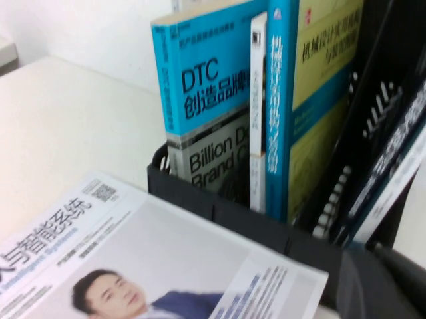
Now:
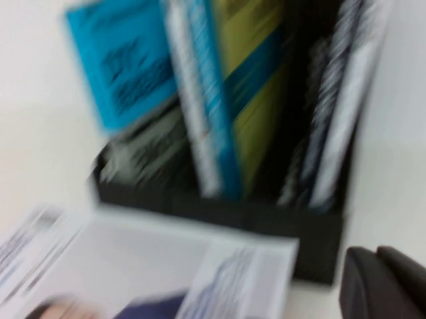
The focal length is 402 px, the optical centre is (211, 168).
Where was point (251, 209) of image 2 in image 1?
[291, 239]
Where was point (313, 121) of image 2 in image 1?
[373, 170]
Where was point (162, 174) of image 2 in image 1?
[212, 175]
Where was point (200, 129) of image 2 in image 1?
[258, 150]
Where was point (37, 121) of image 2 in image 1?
[103, 84]
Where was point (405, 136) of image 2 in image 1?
out of view
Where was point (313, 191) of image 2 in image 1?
[353, 232]
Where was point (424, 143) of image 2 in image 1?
out of view
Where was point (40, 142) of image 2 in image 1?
[103, 108]
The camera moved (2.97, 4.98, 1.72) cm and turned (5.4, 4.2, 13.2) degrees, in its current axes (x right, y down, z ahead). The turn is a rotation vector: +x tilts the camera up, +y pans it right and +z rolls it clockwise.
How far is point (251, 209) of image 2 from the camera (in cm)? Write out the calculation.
In image 1: (291, 239)
Lens distortion: small
Corrected for the turn = (291, 239) rotated by (-5.4, -4.2, -13.2) degrees = (281, 260)
Shift in y = 260 − 209 = 51 px
Pixels from centre = 260 − 168 = 92 px
Depth = (focal length × move down − pixels from centre × move ahead) / shift = (402 × 4.98 − 92 × 1.72) / 51 = (2001.96 − 158.24) / 51 = 1843.72 / 51 = 36.2 cm
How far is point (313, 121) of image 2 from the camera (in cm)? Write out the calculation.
In image 1: (373, 170)
Lens distortion: small
Corrected for the turn = (373, 170) rotated by (-5.4, -4.2, -13.2) degrees = (341, 174)
Shift in y = 174 − 121 = 53 px
Pixels from centre = 174 − 168 = 6 px
Depth = (focal length × move down − pixels from centre × move ahead) / shift = (402 × 4.98 − 6 × 1.72) / 53 = (2001.96 − 10.32) / 53 = 1991.64 / 53 = 37.6 cm
